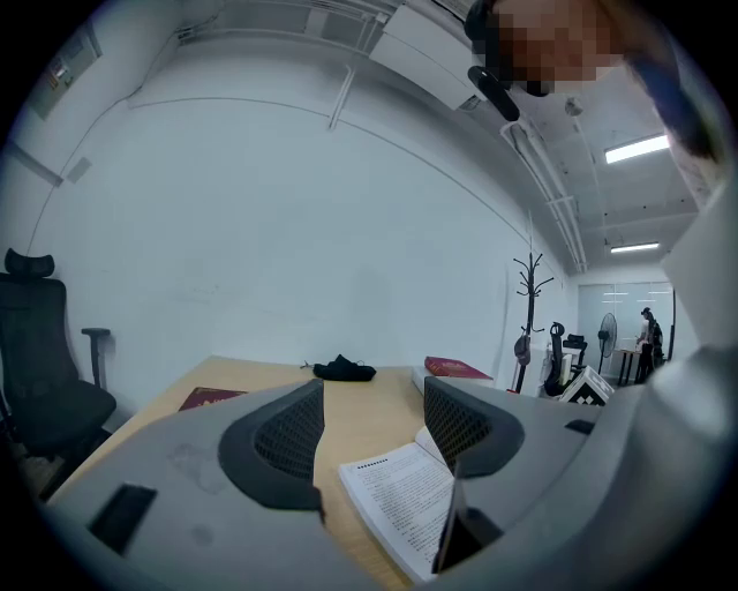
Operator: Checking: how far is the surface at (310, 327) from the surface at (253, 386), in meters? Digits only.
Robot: 0.334
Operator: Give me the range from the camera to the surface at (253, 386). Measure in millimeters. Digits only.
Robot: 436
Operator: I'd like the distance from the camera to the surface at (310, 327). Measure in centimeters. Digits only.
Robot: 72.4
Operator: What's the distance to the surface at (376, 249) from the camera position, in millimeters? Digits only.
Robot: 862
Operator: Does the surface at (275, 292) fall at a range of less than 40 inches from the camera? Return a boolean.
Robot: true
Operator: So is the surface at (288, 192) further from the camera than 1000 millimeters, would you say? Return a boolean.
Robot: false
